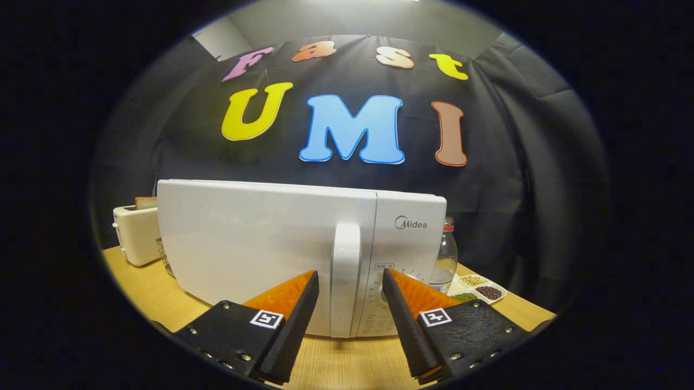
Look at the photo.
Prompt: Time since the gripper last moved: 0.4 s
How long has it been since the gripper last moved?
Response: 0.4 s

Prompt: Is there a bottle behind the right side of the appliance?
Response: Yes, there is.

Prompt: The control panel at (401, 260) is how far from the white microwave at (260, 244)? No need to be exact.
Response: 129 millimeters

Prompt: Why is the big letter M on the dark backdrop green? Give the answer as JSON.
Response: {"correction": "The big letter M isn't green; it is blue."}

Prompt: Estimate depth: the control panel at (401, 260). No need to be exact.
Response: 150 millimeters

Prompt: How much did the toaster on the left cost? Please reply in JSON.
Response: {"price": null, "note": "The photo doesn't show what the toaster cost, so I can't tell."}

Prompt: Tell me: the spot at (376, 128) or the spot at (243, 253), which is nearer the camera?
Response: the spot at (243, 253)

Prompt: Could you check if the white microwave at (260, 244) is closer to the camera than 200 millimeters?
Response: yes

